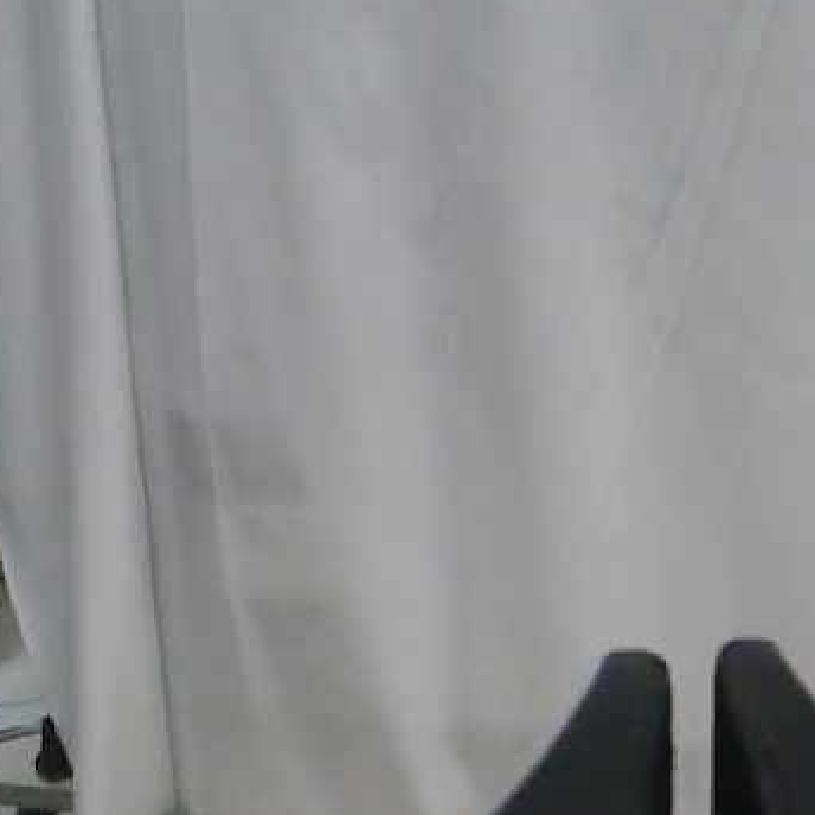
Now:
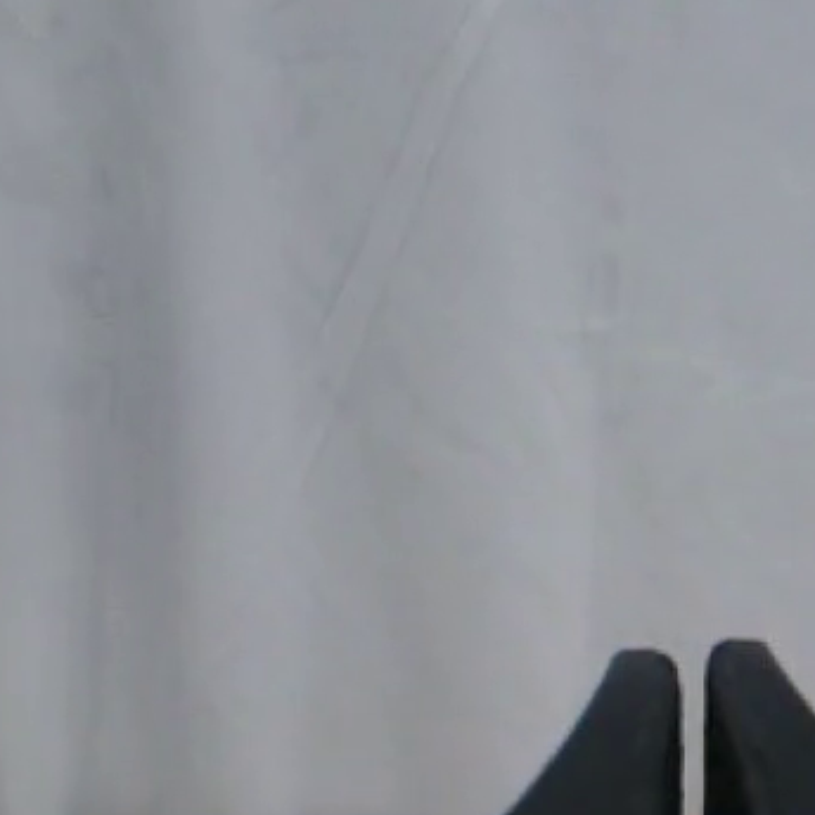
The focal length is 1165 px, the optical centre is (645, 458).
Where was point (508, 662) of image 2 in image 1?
out of view
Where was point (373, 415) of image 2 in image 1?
[704, 345]
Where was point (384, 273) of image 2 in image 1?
[709, 195]
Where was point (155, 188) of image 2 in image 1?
[484, 134]
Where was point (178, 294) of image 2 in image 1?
[512, 238]
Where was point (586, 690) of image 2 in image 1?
out of view
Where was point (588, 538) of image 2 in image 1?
out of view
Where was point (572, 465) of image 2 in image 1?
out of view
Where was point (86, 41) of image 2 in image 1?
out of view
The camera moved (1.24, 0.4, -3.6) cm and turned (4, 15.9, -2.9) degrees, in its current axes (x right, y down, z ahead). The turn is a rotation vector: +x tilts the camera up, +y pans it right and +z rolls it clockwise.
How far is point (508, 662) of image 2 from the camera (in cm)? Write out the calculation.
Match in image 1: out of view, so can't triangulate
Depth ≈ 72.1 cm
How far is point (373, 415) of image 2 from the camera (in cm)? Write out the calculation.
Match in image 1: (704, 345)
Lens distortion: small
With the camera's turn undone = (704, 345) rotated by (-4, -15.9, 2.9) degrees = (380, 420)
Shift in x = 380 − 373 = 7 px, too small to triangulate
Depth ≈ 71.4 cm
